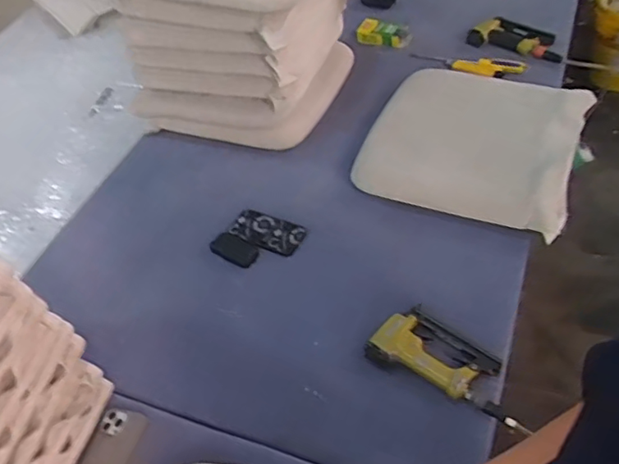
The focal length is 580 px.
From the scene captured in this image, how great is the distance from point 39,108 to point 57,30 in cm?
66.9

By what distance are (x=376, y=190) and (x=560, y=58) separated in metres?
0.73

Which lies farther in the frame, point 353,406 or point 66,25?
point 66,25

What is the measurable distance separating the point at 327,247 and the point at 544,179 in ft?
1.57

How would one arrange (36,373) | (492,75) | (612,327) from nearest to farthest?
(36,373)
(492,75)
(612,327)

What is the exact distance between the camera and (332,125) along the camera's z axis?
147.7 centimetres

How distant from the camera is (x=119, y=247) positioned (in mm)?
1332

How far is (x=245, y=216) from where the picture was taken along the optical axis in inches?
51.44

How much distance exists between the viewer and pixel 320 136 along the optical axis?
4.744ft

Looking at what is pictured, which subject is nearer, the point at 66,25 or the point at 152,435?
the point at 152,435

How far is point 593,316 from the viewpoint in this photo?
6.716ft

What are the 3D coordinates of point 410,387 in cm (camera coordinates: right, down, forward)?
(17.3, 26.8, 99.4)

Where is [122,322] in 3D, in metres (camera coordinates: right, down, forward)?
(-0.405, 0.196, 1.248)

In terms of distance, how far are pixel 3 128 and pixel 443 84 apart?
1554mm

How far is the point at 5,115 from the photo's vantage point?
2081 mm

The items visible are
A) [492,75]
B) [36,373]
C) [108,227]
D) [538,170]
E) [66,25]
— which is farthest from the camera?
[66,25]

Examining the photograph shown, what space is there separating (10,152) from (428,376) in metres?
1.75

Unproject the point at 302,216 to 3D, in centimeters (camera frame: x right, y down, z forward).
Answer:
(-1.6, -3.4, 129.2)

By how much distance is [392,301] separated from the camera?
3.927ft

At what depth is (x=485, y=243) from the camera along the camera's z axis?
1.19 meters

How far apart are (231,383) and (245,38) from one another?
71.9 centimetres

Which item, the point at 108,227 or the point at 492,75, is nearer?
the point at 108,227

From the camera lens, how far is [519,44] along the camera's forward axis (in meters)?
1.62
